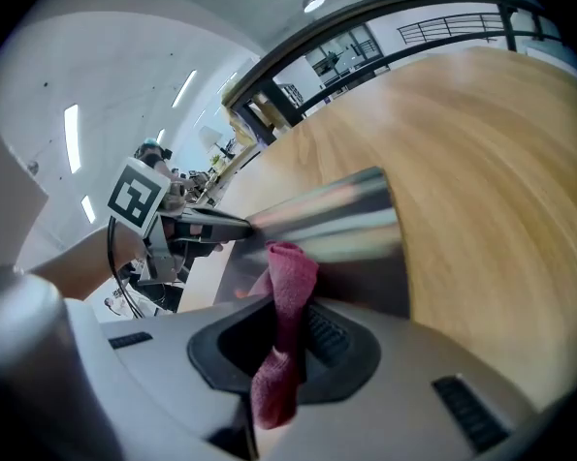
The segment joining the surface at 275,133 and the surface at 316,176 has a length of 57.7cm.
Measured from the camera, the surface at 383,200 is 11.5cm away.
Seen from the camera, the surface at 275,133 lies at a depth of 61.3cm.
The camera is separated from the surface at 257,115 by 52.8cm.
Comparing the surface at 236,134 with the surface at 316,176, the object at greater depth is the surface at 236,134.
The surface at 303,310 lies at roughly 9.3cm from the camera.
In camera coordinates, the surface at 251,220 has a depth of 25.9cm.
